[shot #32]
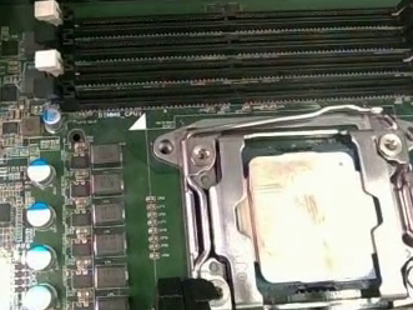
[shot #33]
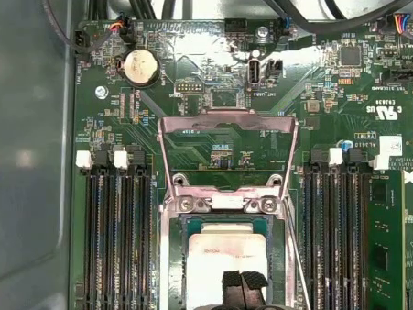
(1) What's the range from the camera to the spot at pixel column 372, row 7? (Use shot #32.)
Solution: Around 20.5 centimeters.
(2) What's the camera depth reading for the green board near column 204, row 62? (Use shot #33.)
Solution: Around 21.4 centimeters.
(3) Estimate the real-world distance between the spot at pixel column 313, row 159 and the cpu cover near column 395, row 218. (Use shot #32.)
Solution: Around 3.4 centimeters.
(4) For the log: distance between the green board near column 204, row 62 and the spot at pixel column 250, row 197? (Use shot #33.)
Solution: Around 8.3 centimeters.
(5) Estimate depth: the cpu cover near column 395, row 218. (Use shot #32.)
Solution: Around 18.2 centimeters.
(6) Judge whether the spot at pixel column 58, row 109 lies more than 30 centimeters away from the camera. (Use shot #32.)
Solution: Nope.
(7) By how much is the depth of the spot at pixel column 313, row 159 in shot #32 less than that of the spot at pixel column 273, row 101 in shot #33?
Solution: 3.0 centimeters.
